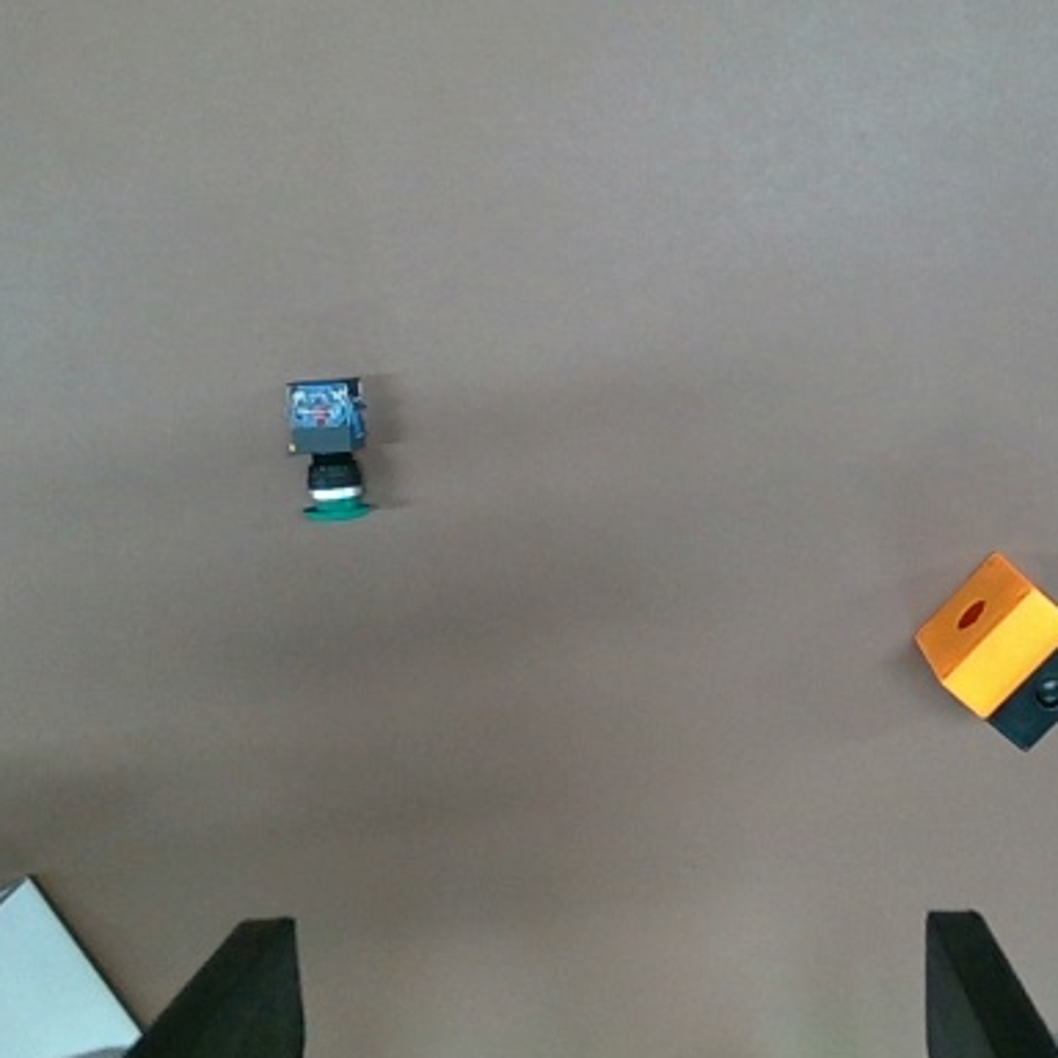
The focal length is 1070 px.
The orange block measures 2.7 inches across.
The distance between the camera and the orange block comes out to 22.2 inches.
